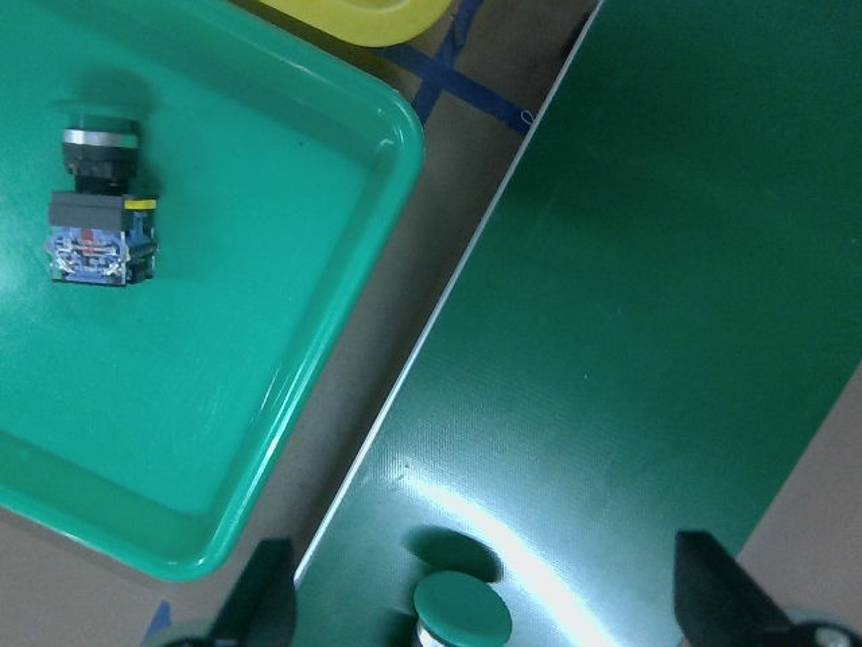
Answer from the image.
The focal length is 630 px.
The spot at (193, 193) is 0.0 in above the tabletop.
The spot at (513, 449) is 2.8 in above the tabletop.
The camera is 11.8 in above the tabletop.
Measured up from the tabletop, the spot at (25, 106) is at 0.0 in.
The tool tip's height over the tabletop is 5.9 in.
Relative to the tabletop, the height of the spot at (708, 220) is 2.8 in.
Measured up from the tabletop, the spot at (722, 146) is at 2.8 in.
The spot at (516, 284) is 2.8 in above the tabletop.
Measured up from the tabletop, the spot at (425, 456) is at 2.7 in.
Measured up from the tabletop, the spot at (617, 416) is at 2.8 in.
